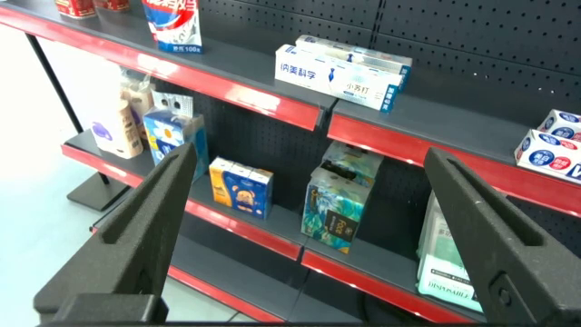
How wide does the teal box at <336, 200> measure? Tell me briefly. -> About 5.1 inches, judging by the image.
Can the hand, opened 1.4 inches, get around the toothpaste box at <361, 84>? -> no
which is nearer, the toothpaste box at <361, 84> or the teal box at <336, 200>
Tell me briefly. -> The nearer one is the toothpaste box.
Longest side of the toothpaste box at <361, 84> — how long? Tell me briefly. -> 8.5 inches or so.
